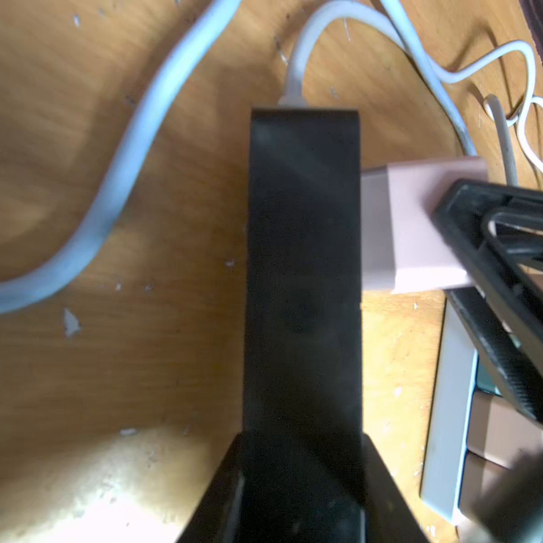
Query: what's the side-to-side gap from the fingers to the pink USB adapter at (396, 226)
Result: Right 4 cm
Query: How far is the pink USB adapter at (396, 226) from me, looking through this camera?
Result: About 11 cm
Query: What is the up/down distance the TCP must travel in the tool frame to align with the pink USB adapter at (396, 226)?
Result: Up 5 cm
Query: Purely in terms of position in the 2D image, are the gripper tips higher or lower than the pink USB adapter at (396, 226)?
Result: Lower
